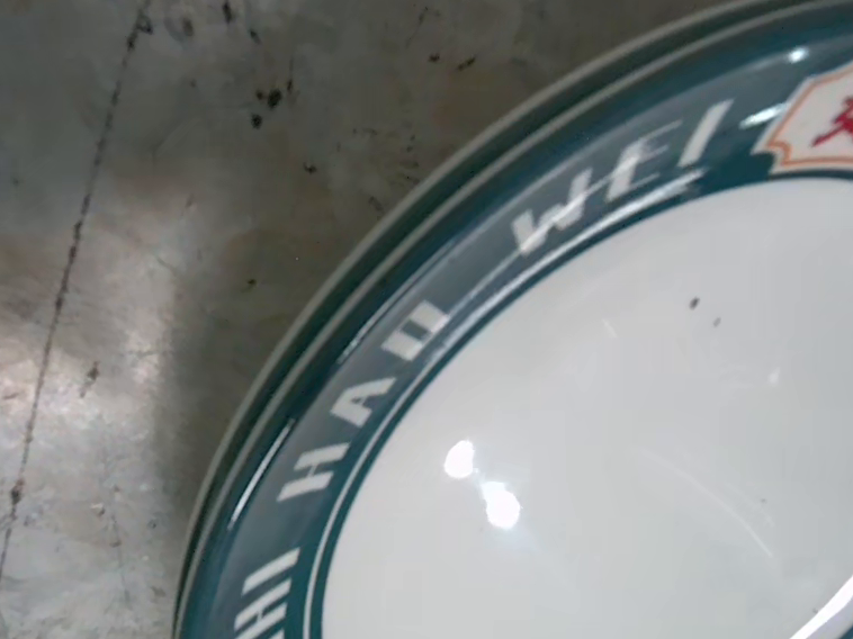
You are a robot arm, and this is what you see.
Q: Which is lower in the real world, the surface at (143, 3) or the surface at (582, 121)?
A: the surface at (143, 3)
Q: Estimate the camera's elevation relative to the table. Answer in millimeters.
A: 107 millimetres
